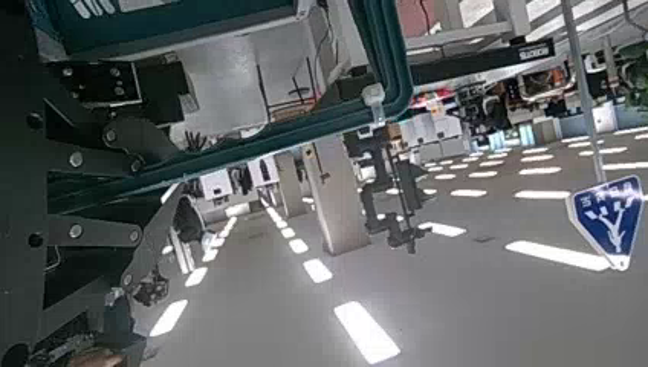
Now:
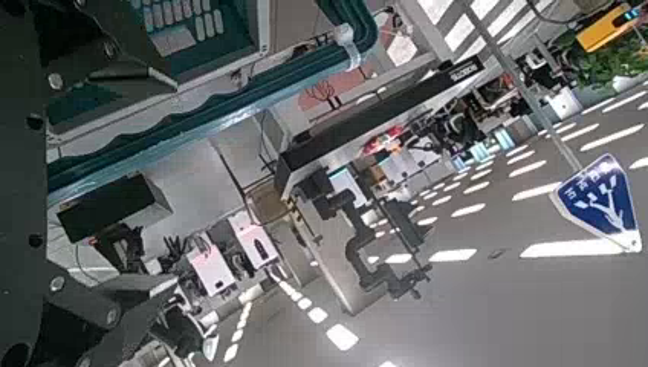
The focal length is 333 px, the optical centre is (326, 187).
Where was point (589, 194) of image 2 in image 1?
[601, 208]
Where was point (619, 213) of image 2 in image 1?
[621, 232]
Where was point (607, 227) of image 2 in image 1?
[605, 241]
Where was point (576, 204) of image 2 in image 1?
[587, 213]
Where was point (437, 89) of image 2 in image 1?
[502, 63]
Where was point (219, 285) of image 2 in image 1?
[217, 191]
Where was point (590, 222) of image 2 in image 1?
[592, 233]
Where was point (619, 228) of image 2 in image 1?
[615, 246]
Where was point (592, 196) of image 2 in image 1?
[603, 210]
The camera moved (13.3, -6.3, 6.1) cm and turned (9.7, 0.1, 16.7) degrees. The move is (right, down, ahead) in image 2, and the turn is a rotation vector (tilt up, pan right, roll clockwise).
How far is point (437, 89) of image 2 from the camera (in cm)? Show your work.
In image 1: (502, 63)
Lens distortion: small
Without the rotation = (502, 63) rotated by (-9.7, -0.1, -16.7) degrees = (459, 82)
Disparity in x = 459 − 437 = 22 px
Pixels from centre = 459 − 326 = 133 px
Depth = (focal length × move right − pixels from centre × move ahead) ÷ disparity = (333 × 13.3 − 133 × 6.1) ÷ 22 = (4428.9 − 811.3) ÷ 22 = 3617.6 ÷ 22 = 164.4 cm
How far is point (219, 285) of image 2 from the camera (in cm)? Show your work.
In image 1: (217, 191)
Lens distortion: small
Without the rotation = (217, 191) rotated by (-9.7, -0.1, -16.7) degrees = (228, 280)
Disparity in x = 228 − 219 = 9 px, too small to triangulate
Depth ≈ 571.5 cm
